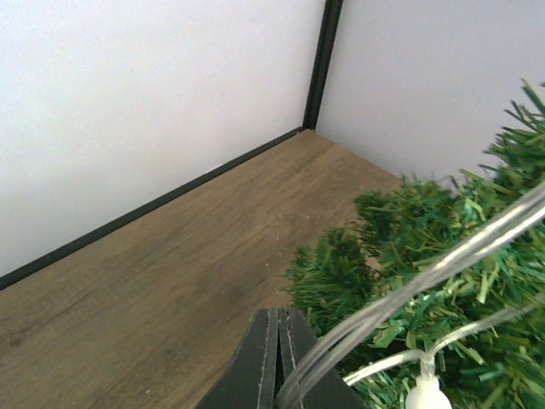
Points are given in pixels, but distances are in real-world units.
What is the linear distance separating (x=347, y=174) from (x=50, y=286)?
599 millimetres

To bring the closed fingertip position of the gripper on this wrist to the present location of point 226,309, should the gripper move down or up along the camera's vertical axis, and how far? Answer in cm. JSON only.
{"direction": "down", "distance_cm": 11.5}

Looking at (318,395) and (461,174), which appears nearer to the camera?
(318,395)

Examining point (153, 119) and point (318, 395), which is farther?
point (153, 119)

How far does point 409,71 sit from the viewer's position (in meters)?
0.713

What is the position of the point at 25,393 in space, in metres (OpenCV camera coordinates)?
(-0.291, 0.216, 0.384)

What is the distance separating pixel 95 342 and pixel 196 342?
130 mm

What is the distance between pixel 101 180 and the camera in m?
0.553

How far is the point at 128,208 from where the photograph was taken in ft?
2.059

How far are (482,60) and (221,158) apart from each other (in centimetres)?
55.1

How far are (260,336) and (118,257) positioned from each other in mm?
528

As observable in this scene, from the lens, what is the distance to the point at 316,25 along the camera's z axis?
0.757 meters

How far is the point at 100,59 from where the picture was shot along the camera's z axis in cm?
45.1

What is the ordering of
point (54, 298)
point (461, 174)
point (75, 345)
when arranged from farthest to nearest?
point (461, 174) > point (54, 298) > point (75, 345)

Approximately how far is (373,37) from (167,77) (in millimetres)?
466

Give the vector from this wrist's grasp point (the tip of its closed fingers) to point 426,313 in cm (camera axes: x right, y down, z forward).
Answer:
(6.1, 0.9, 4.0)

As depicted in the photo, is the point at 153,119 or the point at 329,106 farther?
the point at 329,106

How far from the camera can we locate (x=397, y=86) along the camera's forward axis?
745mm

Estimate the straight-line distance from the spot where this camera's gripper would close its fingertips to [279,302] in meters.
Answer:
0.426

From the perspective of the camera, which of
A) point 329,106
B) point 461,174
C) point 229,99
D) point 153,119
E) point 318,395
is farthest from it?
point 329,106

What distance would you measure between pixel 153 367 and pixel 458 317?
399 millimetres

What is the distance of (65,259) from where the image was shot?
522 millimetres

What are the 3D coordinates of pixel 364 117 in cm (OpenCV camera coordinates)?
(22.1, -22.7, 83.7)

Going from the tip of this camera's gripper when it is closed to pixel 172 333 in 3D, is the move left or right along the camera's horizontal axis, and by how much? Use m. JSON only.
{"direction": "left", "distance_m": 0.142}

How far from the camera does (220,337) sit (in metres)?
0.457

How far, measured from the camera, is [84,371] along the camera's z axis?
407 millimetres

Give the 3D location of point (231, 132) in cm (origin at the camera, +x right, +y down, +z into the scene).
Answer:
(-9.9, -16.5, 73.6)
